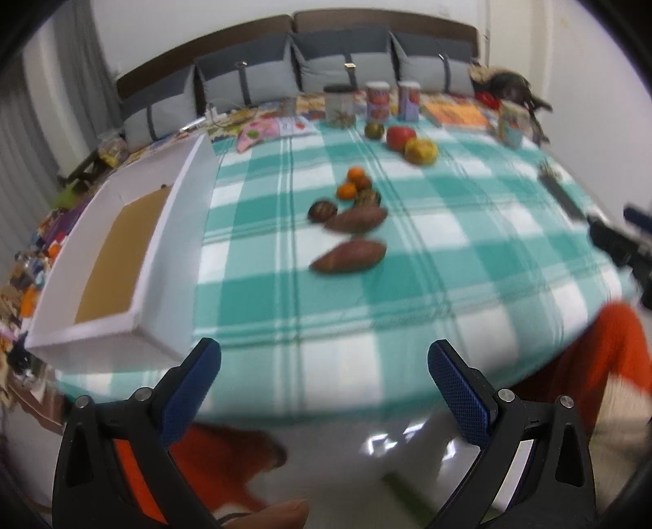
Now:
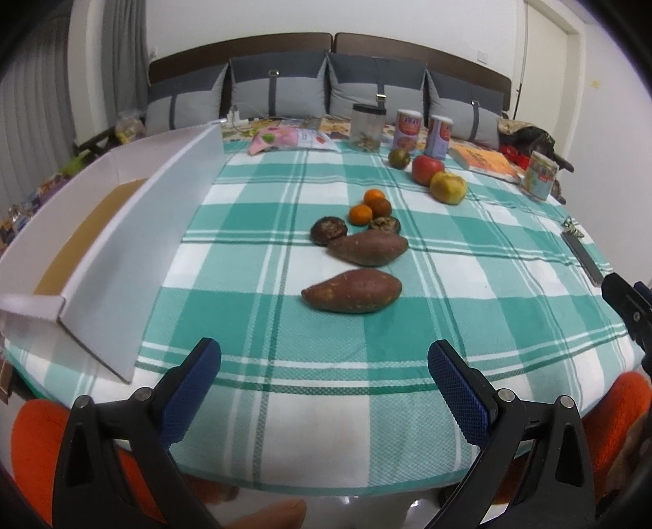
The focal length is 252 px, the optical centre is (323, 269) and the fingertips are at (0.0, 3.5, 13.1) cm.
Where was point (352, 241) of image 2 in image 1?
[342, 218]
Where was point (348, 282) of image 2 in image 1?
[343, 252]
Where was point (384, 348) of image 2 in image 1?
[379, 294]
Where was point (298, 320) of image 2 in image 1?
[312, 285]
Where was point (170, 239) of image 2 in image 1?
[194, 245]
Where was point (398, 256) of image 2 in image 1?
[381, 223]
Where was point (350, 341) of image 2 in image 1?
[353, 293]
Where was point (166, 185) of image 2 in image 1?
[181, 202]
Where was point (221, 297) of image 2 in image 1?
[249, 281]
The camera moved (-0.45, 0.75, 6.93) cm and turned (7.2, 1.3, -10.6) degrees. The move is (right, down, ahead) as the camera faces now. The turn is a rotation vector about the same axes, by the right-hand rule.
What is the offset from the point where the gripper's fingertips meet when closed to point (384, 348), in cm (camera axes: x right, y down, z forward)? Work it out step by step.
Match in image 1: (379, 294)
Lens distortion: too large to triangulate
Depth ≈ 20.3 cm
Right of the camera ≈ 5.3 cm
Down from the camera ≈ 6.8 cm
From the fingertips = (right, down, depth) - fingertips = (5.3, 6.8, 20.3) - (0.0, 3.5, 13.1) = (5.3, 3.3, 7.2) cm
Would the fingertips close on that exact spot? no
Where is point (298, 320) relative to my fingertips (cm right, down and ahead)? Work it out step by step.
Match in image 1: (312, 285)
Lens distortion: small
Without the rotation = (312, 285) rotated by (-7.2, -1.3, 10.6) degrees = (300, 314)
Disparity in y = 314 - 320 = -6 px, too small to triangulate
Depth ≈ 22.3 cm
Right of the camera = (x - centre x) * depth / focal length = (298 - 323) * 22.3 / 252 = -2.2 cm
Down from the camera = (y - centre y) * depth / focal length = (320 - 269) * 22.3 / 252 = 4.5 cm
From the fingertips = (right, down, depth) - fingertips = (-2.2, 4.5, 22.3) - (0.0, 3.5, 13.1) = (-2.2, 1.0, 9.2) cm
Would the fingertips close on that exact spot? no
